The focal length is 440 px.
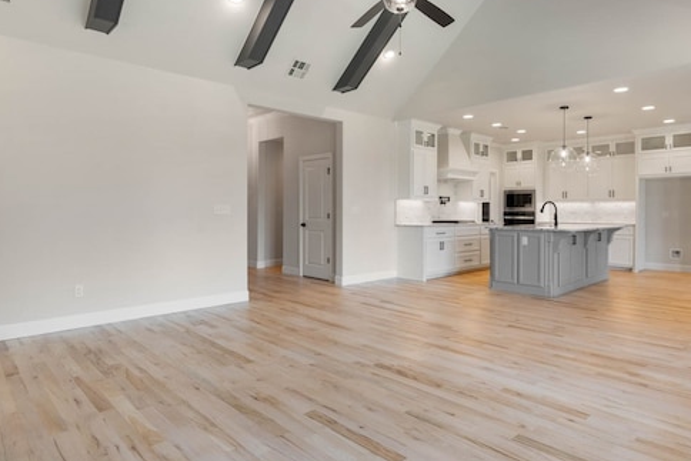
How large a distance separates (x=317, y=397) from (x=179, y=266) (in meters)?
3.14

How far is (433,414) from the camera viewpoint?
2.60m

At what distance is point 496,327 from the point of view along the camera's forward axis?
4.44 m

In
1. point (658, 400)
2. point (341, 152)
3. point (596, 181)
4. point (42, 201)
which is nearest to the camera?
point (658, 400)

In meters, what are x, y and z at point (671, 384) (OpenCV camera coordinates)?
(2.21, 1.04, 2.92)

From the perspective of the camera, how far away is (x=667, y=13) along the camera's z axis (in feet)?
14.4

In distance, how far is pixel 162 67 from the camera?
5115 mm

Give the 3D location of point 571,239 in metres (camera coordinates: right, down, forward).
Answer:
(3.27, 0.12, 6.25)

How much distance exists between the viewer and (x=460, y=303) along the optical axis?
563 cm

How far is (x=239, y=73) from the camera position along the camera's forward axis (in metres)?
5.56

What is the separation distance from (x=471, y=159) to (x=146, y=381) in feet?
24.2

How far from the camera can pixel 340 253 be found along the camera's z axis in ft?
23.3

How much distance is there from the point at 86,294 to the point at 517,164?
28.4 feet

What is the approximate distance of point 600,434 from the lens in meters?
2.31

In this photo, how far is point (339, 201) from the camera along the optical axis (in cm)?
710

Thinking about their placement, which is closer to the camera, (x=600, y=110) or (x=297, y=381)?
(x=297, y=381)

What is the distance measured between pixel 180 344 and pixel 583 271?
5706 millimetres

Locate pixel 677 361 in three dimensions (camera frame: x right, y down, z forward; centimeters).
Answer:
(258, 102, 335)

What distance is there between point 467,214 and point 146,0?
7.08 metres

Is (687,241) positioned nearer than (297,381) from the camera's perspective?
No

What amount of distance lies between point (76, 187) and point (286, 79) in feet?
9.19

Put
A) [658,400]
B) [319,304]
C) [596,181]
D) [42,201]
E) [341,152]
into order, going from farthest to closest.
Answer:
[596,181], [341,152], [319,304], [42,201], [658,400]
